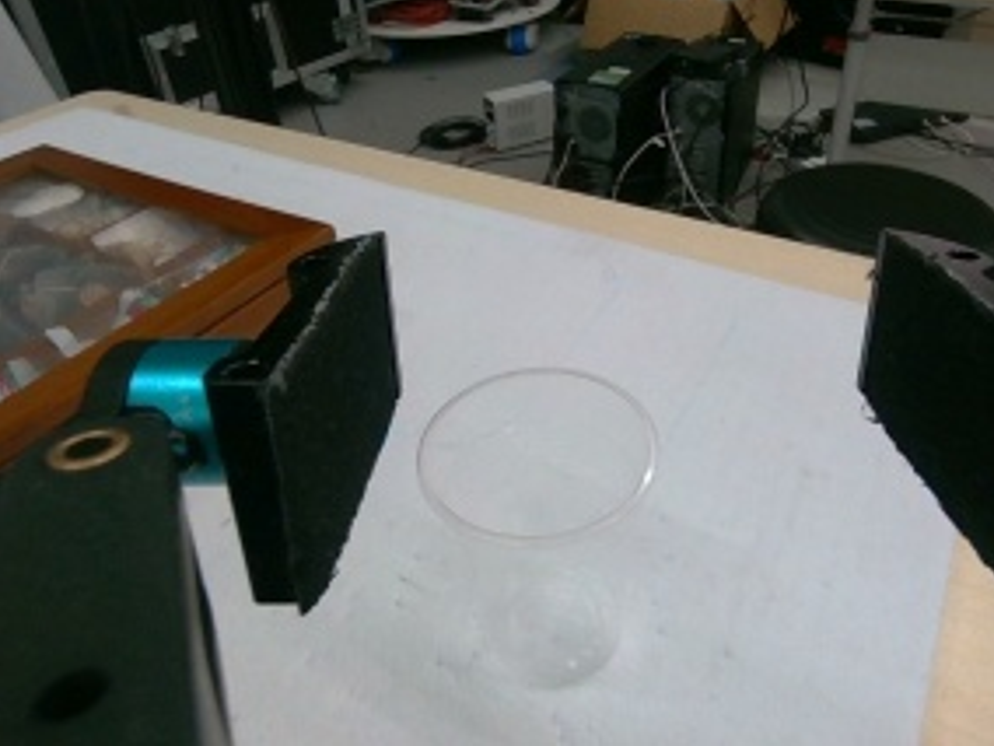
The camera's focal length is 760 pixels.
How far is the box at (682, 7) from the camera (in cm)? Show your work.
Actual size ~ 67.3 cm
Endpoints: (589, 7), (785, 7)
Apparent size = 785 - 589 = 196 px
Depth = focal length * actual size / apparent size = 760 * 67.3 / 196 = 261.0 cm
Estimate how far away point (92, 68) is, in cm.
193.9
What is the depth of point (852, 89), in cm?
166.7
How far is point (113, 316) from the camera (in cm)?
35.3
